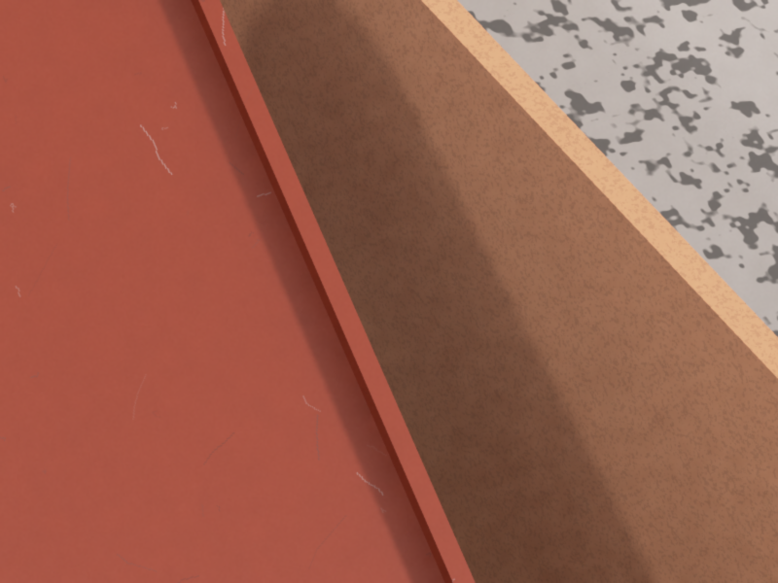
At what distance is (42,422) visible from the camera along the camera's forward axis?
436 millimetres

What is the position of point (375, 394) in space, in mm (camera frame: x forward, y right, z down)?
(434, -2, 18)

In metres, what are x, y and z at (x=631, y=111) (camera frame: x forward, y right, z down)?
(0.796, 0.075, -0.056)

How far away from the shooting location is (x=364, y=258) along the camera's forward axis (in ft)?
1.754

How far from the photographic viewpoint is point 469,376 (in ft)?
1.702

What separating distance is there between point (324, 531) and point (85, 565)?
0.041 metres

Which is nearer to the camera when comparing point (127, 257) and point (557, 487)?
point (127, 257)

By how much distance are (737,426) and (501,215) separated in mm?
66

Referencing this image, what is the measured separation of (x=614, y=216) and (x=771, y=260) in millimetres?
315

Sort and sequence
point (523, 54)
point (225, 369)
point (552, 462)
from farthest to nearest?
point (523, 54), point (552, 462), point (225, 369)

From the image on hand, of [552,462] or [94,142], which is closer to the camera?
[94,142]

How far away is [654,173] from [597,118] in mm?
26

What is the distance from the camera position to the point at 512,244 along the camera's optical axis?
1.604 ft

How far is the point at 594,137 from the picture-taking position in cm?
78.5

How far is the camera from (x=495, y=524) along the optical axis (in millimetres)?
532

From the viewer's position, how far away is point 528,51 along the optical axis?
80.4 centimetres

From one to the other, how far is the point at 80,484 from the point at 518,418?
0.359ft

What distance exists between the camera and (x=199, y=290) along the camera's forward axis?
44.4cm

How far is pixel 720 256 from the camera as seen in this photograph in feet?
2.504

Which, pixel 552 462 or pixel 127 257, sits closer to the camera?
pixel 127 257

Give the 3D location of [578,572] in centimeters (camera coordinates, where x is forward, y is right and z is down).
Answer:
(51.3, 3.8, 5.6)

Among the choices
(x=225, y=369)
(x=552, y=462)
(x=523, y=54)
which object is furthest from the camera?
(x=523, y=54)

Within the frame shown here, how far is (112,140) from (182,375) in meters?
0.044
